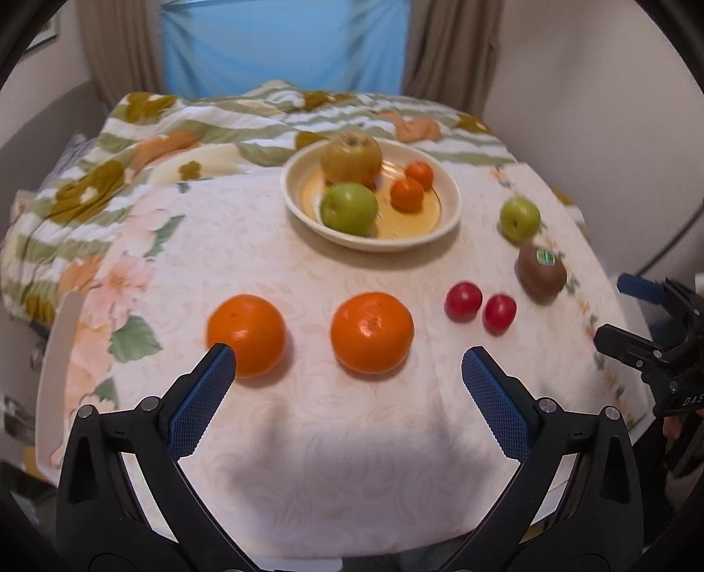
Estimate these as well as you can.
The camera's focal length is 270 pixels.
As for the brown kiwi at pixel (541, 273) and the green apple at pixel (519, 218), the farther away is the green apple.
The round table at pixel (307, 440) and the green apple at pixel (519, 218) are 11.9 in apart.
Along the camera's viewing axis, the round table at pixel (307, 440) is 6.2 in out.
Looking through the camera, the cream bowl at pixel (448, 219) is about 10.5 in away.
